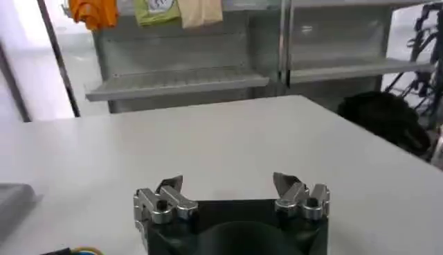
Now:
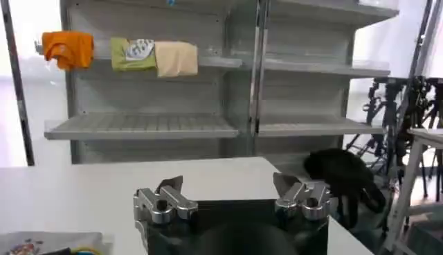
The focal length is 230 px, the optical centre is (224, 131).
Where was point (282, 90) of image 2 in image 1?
[312, 32]
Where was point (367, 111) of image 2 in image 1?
[412, 47]
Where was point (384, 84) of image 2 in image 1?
[436, 12]
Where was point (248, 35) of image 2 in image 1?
out of view
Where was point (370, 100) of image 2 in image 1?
[417, 34]
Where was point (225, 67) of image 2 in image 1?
[251, 10]
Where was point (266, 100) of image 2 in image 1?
[297, 44]
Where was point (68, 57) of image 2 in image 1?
[94, 16]
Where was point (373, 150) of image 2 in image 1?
[417, 91]
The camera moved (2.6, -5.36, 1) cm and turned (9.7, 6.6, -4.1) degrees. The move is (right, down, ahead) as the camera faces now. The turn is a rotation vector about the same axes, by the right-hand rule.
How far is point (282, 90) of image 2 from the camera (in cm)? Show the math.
In image 1: (312, 32)
Lens distortion: small
With the camera's turn undone = (312, 32) rotated by (-9.7, -6.6, 4.1) degrees = (284, 83)
Parallax in y = 83 - 90 = -7 px, too small to triangulate
Depth by eye ≈ 164.3 cm
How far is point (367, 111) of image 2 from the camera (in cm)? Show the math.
In image 1: (412, 47)
Lens distortion: small
With the camera's turn undone = (412, 47) rotated by (-9.7, -6.6, 4.1) degrees = (369, 105)
Parallax in y = 105 - 111 = -6 px, too small to triangulate
Depth by eye ≈ 185.4 cm
